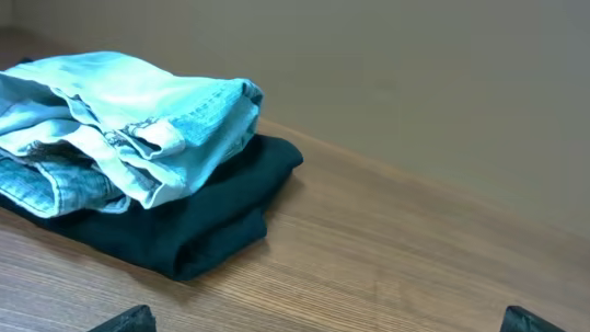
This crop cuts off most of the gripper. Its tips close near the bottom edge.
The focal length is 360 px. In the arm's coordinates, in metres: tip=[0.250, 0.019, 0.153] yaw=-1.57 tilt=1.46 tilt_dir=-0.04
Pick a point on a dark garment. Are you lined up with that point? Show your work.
Dark garment: at (175, 239)
Spot straight below the gripper: below the picture
Offset right in the picture: about -0.078 m
Offset up in the picture: about 0.146 m
Picture right, in the arm's axes = (cos(yaw), sin(yaw)) = (cos(-1.57), sin(-1.57)) = (0.001, -1.000)
Picture up, in the arm's axes = (-sin(yaw), cos(yaw)) = (1.000, 0.001)
Move = offset right * picture right + offset up * picture up = -0.078 * (0.001, -1.000) + 0.146 * (1.000, 0.001) = (0.146, 0.078) m
New position = tip + move = (0.250, 0.019) + (0.146, 0.078) = (0.396, 0.097) m
Distance to move = sqrt(0.146^2 + 0.078^2) = 0.166 m
Lined up (within 0.02 m)? 0.166 >= 0.02, so no
